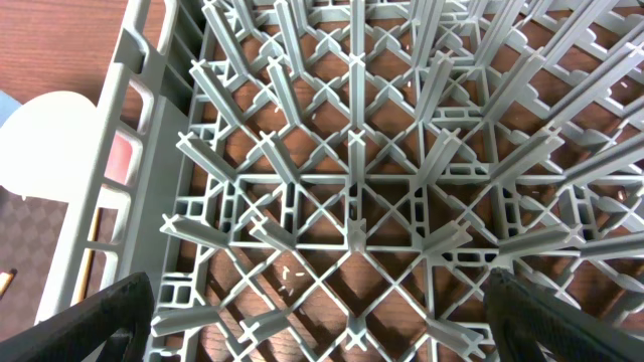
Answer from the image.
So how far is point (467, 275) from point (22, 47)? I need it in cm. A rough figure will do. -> 51
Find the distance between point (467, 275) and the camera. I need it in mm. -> 230
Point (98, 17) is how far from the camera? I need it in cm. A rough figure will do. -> 37
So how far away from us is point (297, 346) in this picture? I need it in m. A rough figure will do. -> 0.23
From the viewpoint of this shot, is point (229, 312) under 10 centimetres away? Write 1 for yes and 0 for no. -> 0
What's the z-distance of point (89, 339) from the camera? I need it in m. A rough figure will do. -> 0.07
